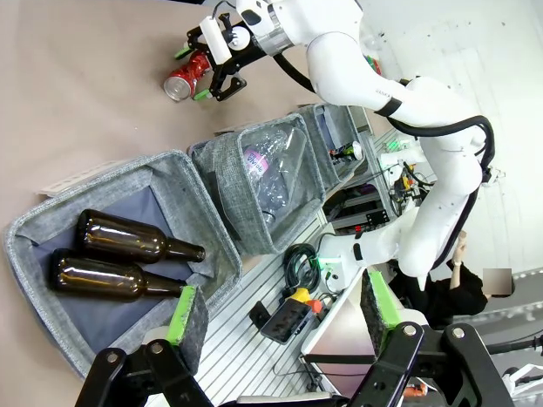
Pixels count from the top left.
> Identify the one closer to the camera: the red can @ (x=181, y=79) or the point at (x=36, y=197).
point at (x=36, y=197)
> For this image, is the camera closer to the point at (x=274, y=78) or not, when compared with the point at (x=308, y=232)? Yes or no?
Yes
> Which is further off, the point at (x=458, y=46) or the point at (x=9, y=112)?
point at (x=458, y=46)
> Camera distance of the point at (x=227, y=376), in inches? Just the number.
26
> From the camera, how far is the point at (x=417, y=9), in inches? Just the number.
100
